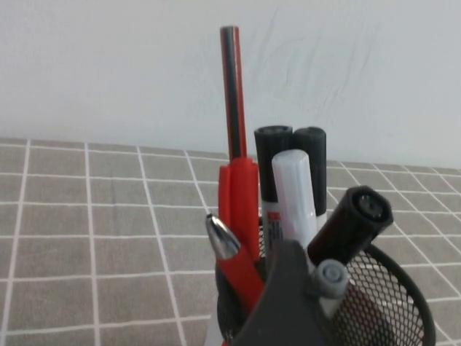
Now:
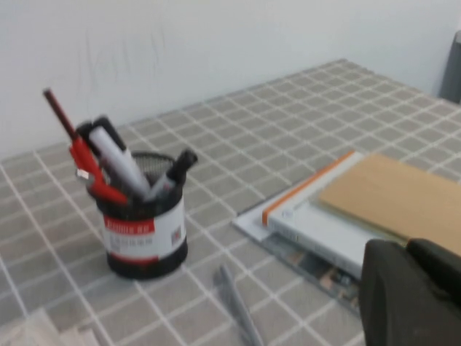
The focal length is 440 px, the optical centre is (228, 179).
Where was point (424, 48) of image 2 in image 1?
out of view
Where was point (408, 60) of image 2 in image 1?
out of view
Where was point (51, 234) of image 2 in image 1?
[108, 298]
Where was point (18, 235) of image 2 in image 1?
[58, 277]
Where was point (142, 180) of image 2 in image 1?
hidden
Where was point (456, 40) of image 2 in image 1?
out of view
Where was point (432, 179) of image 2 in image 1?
out of view
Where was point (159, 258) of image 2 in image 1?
out of view
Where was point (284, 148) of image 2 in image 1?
out of view
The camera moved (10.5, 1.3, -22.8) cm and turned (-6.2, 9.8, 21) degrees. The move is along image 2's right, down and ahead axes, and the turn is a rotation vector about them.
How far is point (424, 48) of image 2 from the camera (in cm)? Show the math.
Same point in image 1: out of view, so can't triangulate
Depth by eye ≈ 111.1 cm
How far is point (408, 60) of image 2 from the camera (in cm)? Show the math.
Same point in image 1: out of view, so can't triangulate
Depth by eye ≈ 109.4 cm
